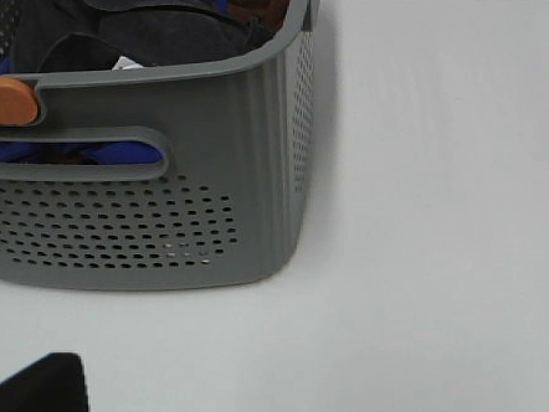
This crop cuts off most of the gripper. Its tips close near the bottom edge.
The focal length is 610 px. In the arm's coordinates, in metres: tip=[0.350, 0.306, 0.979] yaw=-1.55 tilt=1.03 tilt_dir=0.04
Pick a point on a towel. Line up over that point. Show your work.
Towel: pixel (142, 5)
Spot straight below the gripper: below the picture
Error right in the picture ≈ -0.150 m
Error up in the picture ≈ 0.386 m
Picture right, in the arm's axes = (cos(yaw), sin(yaw)) = (cos(-1.55), sin(-1.55)) = (0.021, -1.000)
Picture up, in the arm's axes = (-sin(yaw), cos(yaw)) = (1.000, 0.021)
Move = error right * picture right + error up * picture up = -0.150 * (0.021, -1.000) + 0.386 * (1.000, 0.021) = (0.383, 0.158) m
Target = tip + move = (0.350, 0.306) + (0.383, 0.158) = (0.733, 0.464) m
Distance to move = sqrt(0.383^2 + 0.158^2) = 0.414 m
Lined up before moving (within 0.02 m)? 0.414 >= 0.02, so no
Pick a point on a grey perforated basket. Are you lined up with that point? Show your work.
Grey perforated basket: pixel (124, 223)
Spot straight below the gripper: below the picture
Error right in the picture ≈ -0.125 m
Error up in the picture ≈ 0.182 m
Picture right, in the arm's axes = (cos(yaw), sin(yaw)) = (cos(-1.55), sin(-1.55)) = (0.021, -1.000)
Picture up, in the arm's axes = (-sin(yaw), cos(yaw)) = (1.000, 0.021)
Move = error right * picture right + error up * picture up = -0.125 * (0.021, -1.000) + 0.182 * (1.000, 0.021) = (0.179, 0.129) m
Target = tip + move = (0.350, 0.306) + (0.179, 0.129) = (0.529, 0.435) m
Distance to move = sqrt(0.179^2 + 0.129^2) = 0.221 m
Lined up (within 0.02 m)? 0.221 >= 0.02, so no
